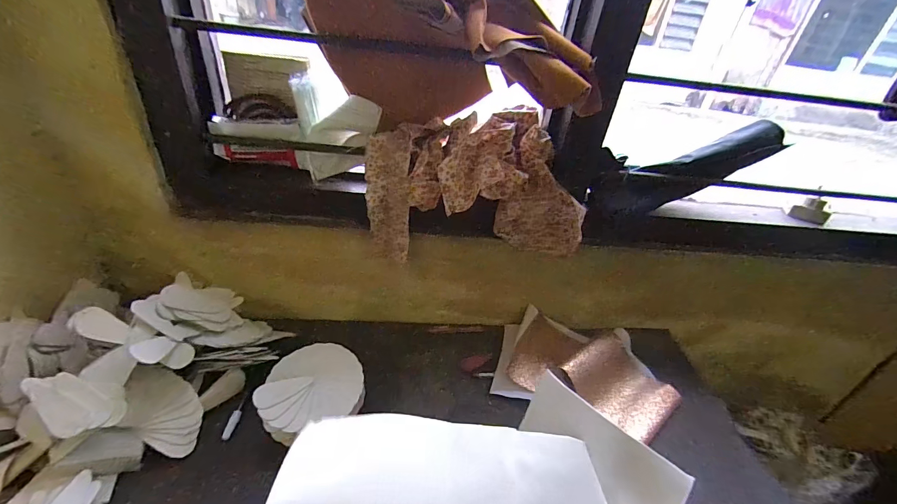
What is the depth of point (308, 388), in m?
0.481
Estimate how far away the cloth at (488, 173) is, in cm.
55.4
